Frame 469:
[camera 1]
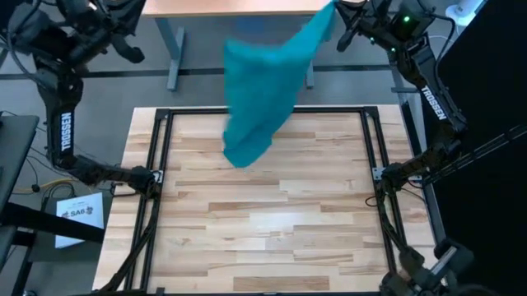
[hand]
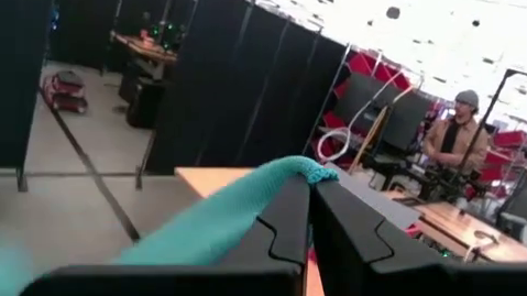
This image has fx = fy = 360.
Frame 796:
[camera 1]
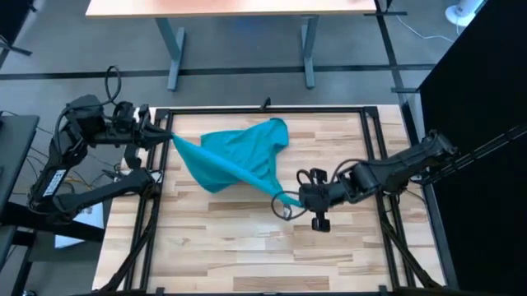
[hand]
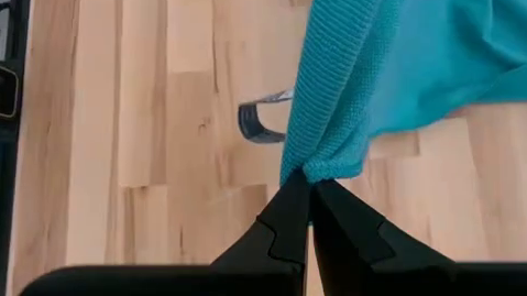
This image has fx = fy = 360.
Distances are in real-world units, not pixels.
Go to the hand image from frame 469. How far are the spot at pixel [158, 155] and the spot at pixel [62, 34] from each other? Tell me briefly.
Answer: About 8.8 feet apart.
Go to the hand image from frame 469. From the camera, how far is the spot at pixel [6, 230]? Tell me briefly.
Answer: Looks like 7.4 feet.
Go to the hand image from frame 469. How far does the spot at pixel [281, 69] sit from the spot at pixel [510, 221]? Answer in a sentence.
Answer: That's roughly 8.2 feet.
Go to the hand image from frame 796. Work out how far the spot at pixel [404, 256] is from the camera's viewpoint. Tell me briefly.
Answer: Looks like 0.2 feet.
